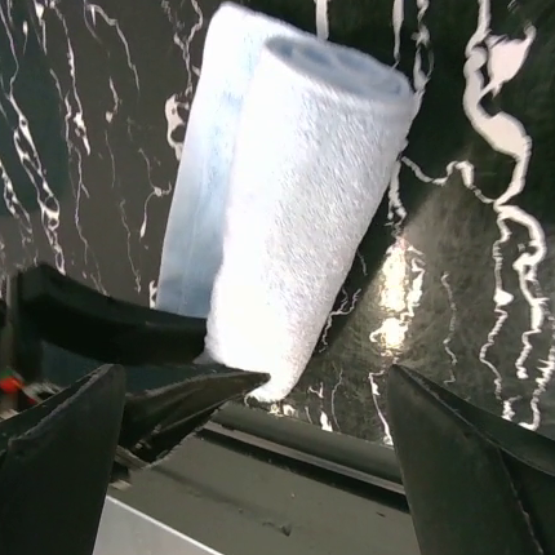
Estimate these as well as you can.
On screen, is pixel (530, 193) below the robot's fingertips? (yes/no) No
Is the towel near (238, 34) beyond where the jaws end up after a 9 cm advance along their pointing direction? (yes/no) Yes
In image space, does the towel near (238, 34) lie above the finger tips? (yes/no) Yes
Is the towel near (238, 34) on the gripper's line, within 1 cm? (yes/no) No
